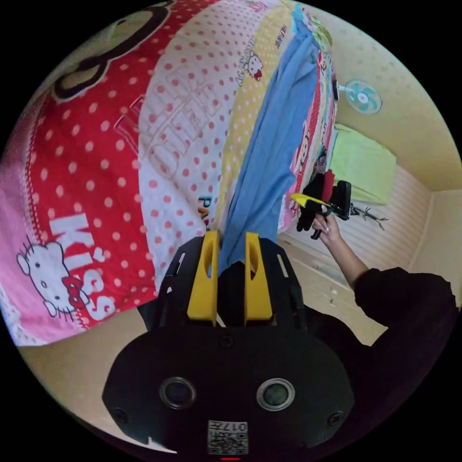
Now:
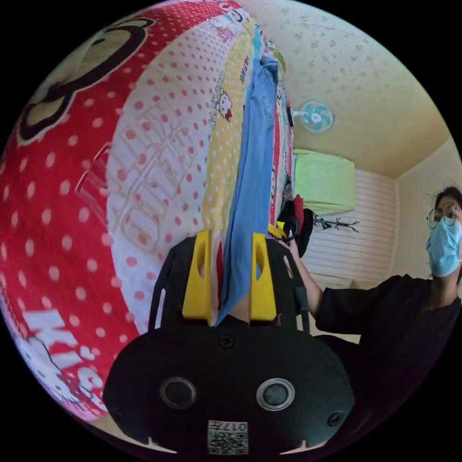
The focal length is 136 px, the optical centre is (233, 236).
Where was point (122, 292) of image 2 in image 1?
[141, 207]
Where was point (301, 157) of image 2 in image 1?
[343, 133]
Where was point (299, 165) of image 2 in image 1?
[339, 141]
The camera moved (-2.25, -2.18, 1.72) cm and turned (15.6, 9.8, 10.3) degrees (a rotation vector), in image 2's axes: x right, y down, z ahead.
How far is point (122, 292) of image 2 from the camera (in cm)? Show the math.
Match in image 1: (141, 207)
Lens distortion: too large to triangulate
Depth: about 7.4 cm
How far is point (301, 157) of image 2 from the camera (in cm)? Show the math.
Match in image 1: (343, 133)
Lens distortion: too large to triangulate
Depth: about 173.5 cm
